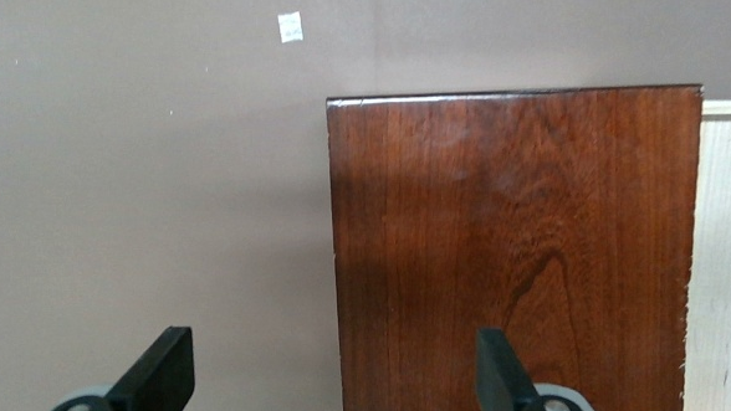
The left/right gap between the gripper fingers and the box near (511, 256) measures 4.5 inches right.
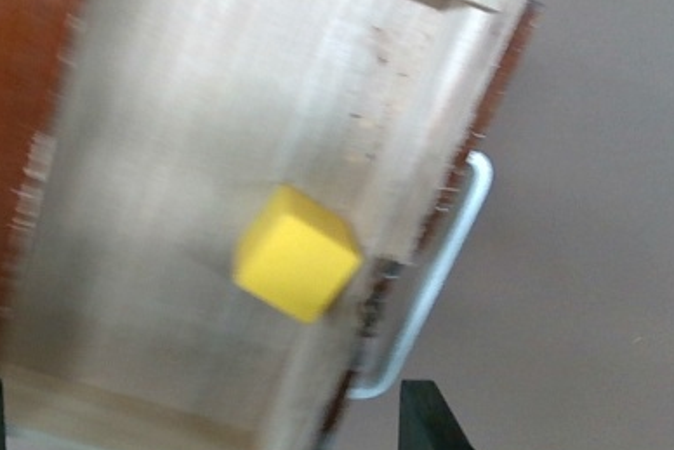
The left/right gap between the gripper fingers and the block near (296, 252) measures 1.4 inches right.
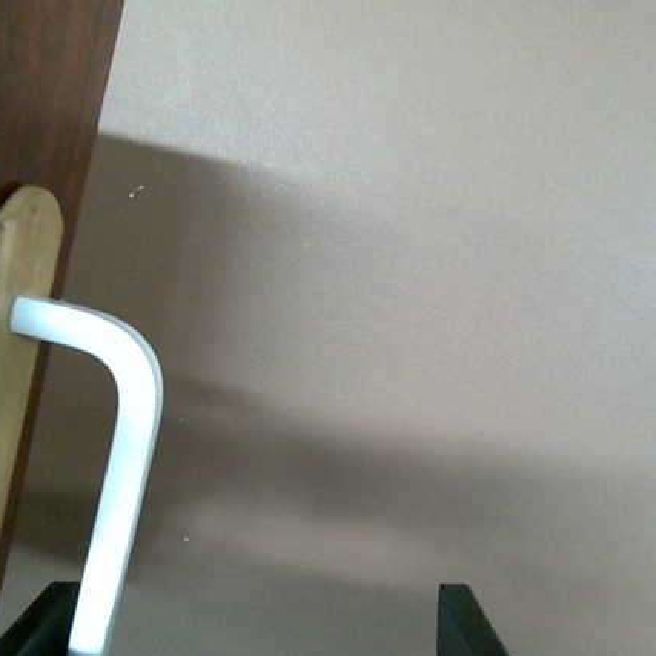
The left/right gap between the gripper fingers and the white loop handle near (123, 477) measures 1.0 inches left.
